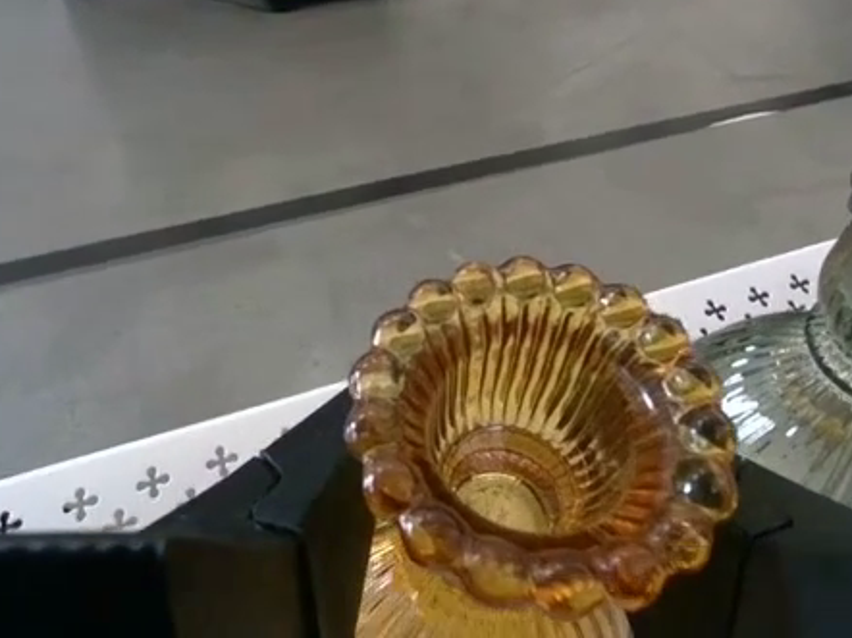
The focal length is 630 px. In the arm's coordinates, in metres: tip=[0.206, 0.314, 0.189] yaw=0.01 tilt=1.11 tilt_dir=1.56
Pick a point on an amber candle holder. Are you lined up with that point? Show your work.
Amber candle holder: at (540, 434)
Where the gripper would land, going straight down: (481, 406)
Offset right in the picture ≈ 0.007 m
Offset up in the picture ≈ -0.011 m
Picture right, in the arm's axes = (cos(yaw), sin(yaw)) = (cos(0.01), sin(0.01)) = (1.000, 0.010)
Picture up, in the arm's axes = (-sin(yaw), cos(yaw)) = (-0.010, 1.000)
Move = offset right × picture right + offset up × picture up = 0.007 × (1.000, 0.010) + (-0.011) × (-0.010, 1.000) = (0.007, -0.011) m
New position = tip + move = (0.206, 0.314) + (0.007, -0.011) = (0.213, 0.303) m
Length of the move = √(0.007² + (-0.011)²) = 0.013 m
Lined up (within 0.02 m)? 0.013 < 0.02, so yes
